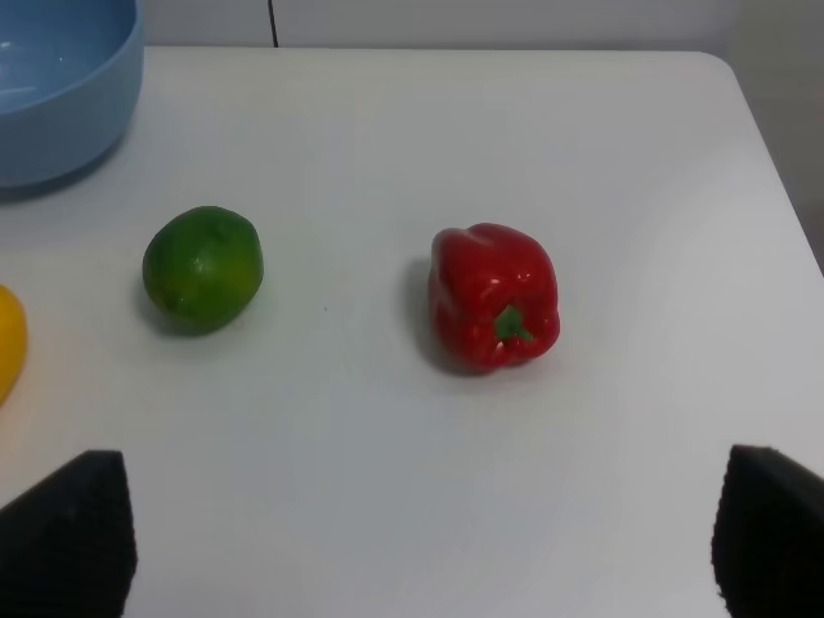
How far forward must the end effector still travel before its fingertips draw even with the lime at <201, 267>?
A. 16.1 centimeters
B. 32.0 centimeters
B.
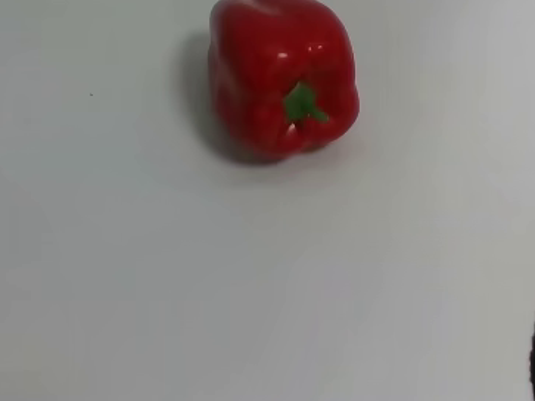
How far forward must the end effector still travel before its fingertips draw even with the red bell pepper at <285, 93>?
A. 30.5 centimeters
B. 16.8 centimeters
A.
